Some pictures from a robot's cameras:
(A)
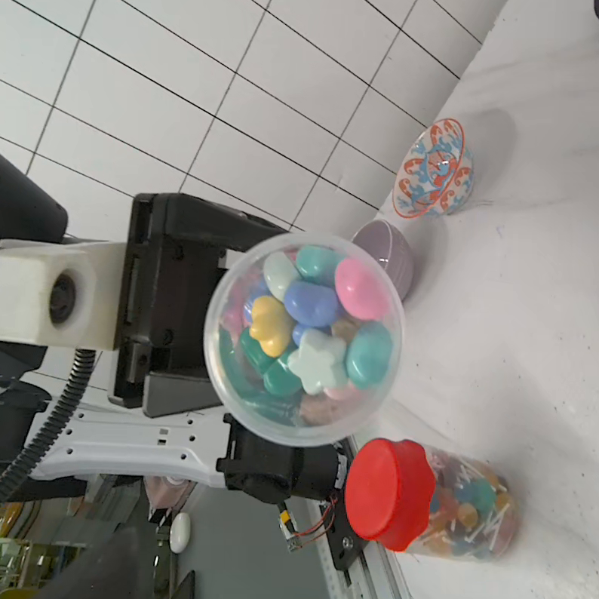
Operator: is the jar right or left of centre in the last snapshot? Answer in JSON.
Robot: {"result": "right"}
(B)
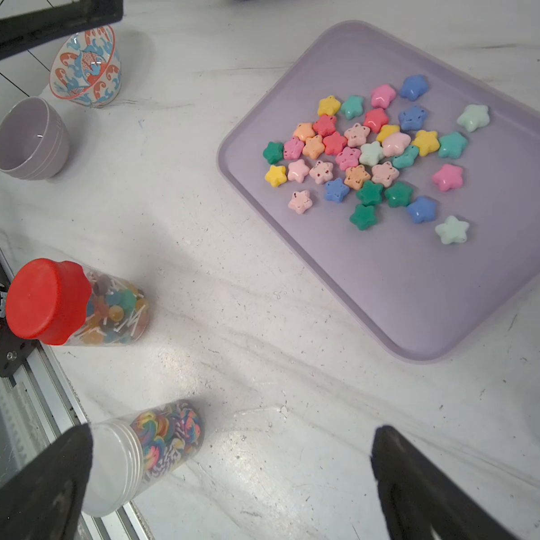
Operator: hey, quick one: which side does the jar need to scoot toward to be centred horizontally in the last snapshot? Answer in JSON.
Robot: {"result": "right"}
